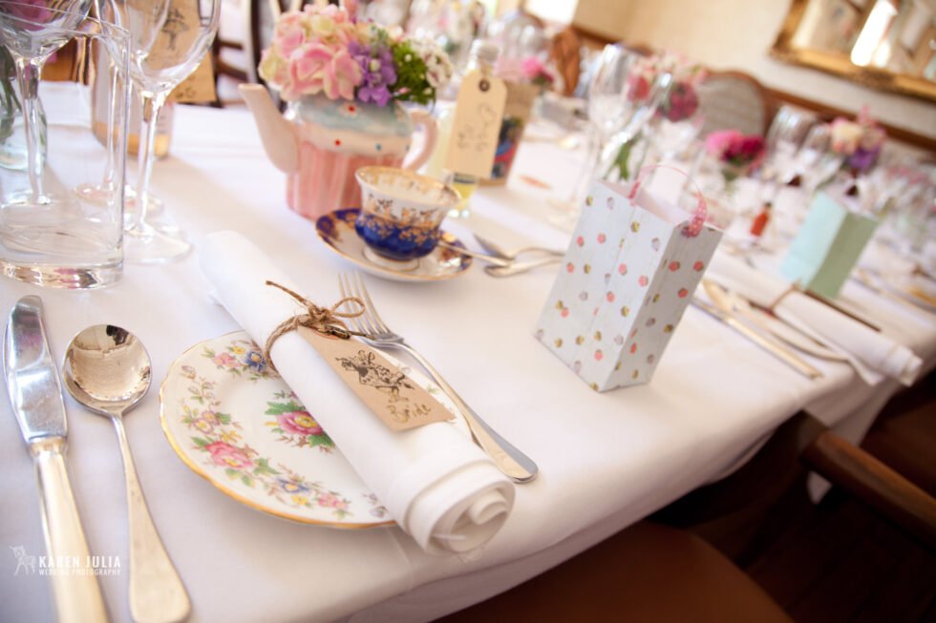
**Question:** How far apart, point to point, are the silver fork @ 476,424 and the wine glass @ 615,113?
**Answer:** I'd say 59.1 cm.

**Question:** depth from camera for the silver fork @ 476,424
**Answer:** Around 43.3 cm.

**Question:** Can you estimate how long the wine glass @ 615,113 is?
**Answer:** 21.5 cm or so.

